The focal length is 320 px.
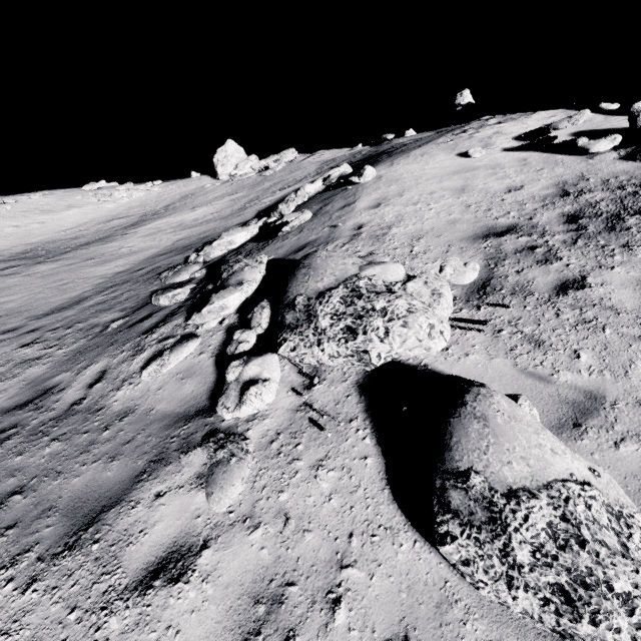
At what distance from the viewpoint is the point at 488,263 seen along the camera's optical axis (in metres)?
5.55

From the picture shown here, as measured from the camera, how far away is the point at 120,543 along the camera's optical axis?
306cm

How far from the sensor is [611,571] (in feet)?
6.55

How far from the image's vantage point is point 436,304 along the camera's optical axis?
150 inches

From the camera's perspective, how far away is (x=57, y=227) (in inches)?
1017

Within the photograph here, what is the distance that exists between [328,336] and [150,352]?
376cm

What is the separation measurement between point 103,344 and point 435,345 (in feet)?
22.7

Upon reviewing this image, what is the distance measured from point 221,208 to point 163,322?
49.5 ft

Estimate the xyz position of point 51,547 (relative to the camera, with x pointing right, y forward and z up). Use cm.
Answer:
(-263, 314, -222)

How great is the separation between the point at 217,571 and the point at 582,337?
4640 millimetres

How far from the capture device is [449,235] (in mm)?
6398

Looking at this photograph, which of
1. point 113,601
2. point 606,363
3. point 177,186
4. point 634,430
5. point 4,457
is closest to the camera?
point 113,601

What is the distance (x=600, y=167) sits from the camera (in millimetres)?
7680

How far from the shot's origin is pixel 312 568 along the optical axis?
2.60 m

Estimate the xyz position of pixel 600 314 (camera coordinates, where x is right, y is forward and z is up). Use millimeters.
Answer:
(3579, 4098, 70)

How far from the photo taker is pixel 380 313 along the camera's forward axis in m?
3.76

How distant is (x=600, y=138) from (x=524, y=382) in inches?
349

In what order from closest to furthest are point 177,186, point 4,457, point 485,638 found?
point 485,638
point 4,457
point 177,186

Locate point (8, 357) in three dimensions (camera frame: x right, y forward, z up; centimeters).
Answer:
(-745, 765, -87)

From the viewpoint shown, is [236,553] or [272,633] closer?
[272,633]

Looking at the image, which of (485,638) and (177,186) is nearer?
(485,638)

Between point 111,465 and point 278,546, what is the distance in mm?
2510

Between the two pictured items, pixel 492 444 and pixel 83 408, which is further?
pixel 83 408
